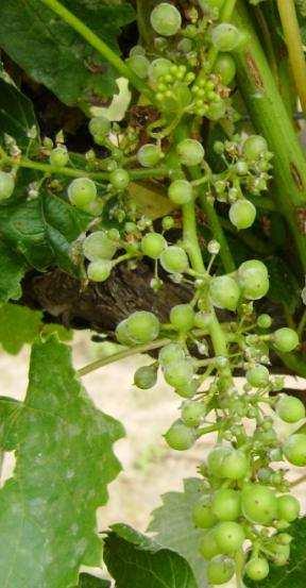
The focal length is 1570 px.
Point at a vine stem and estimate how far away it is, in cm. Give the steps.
Pixel: (121, 356)
Edges: (78, 371), (170, 339)
Span in the image = √((170 - 78)² + (371 - 339)²) = 97 px
Real span ≈ 2.5 cm
Depth = focal length × real span / span in the image = 1570 × 2.5 / 97 = 40.5 cm
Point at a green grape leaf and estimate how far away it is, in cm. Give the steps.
Pixel: (181, 526)
Edges: (174, 492), (201, 587)
Span in the image = √((201 - 174)² + (587 - 492)²) = 99 px
Real span ≈ 3.0 cm
Depth = focal length × real span / span in the image = 1570 × 3.0 / 99 = 47.6 cm
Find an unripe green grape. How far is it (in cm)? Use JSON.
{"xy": [259, 504], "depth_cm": 31.8}
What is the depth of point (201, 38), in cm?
35.8
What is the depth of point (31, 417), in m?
0.39
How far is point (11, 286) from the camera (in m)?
0.39
